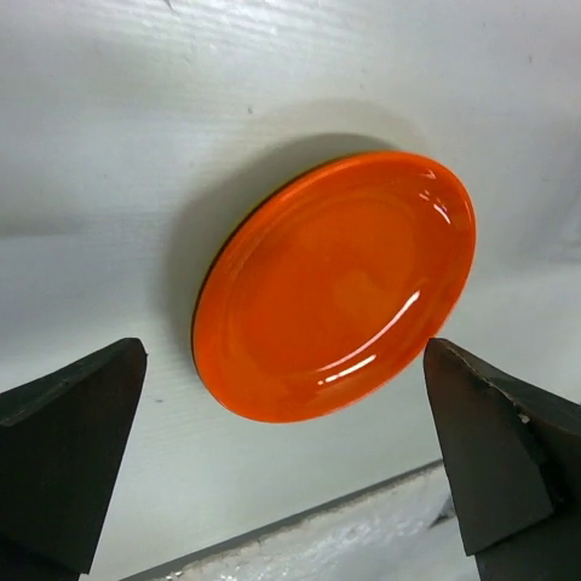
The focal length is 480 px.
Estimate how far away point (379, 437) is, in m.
0.349
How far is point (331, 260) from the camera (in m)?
0.219
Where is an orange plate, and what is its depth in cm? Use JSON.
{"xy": [333, 285], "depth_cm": 22.9}
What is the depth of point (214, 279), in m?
0.183
